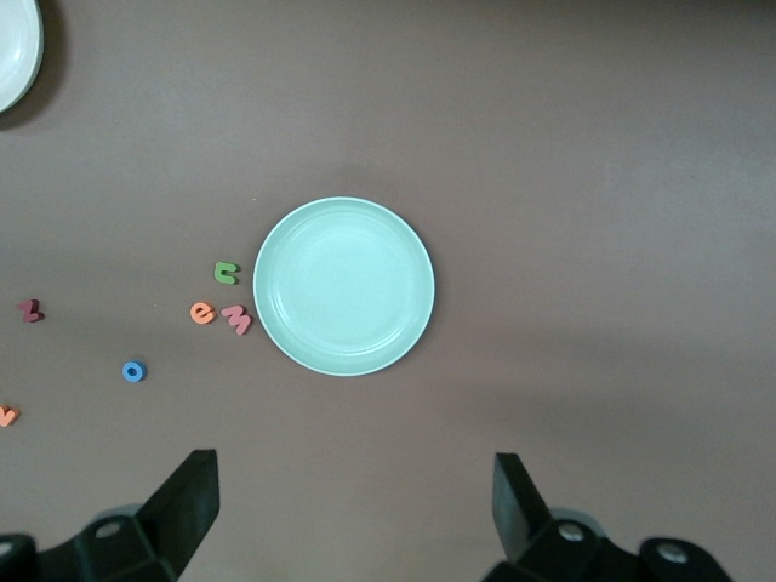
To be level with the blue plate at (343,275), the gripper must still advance 373 mm.
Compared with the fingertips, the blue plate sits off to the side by 39 mm left.
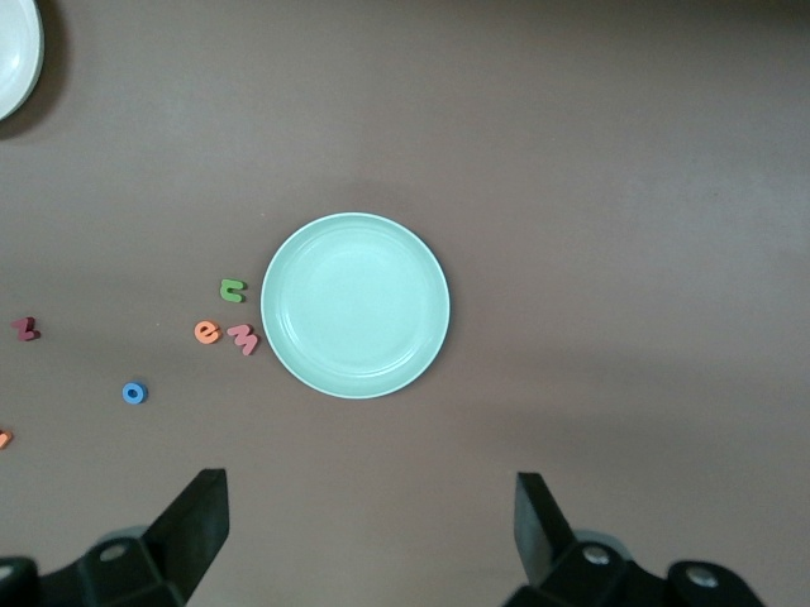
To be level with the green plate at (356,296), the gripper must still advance 374 mm.
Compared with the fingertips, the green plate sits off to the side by 42 mm left.
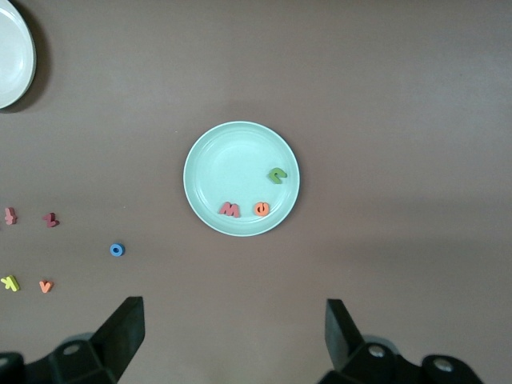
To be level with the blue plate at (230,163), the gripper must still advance 387 mm.
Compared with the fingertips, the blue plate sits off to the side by 34 mm left.
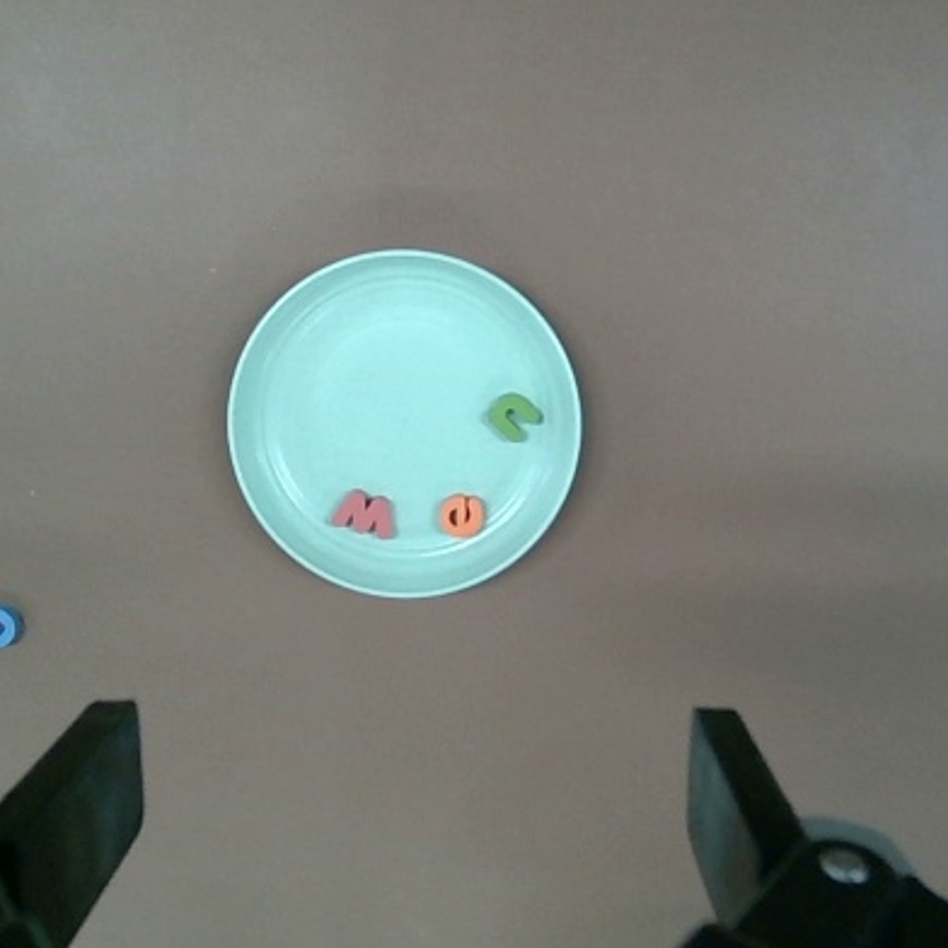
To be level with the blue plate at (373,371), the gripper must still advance 382 mm.
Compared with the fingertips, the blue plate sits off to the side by 49 mm left.
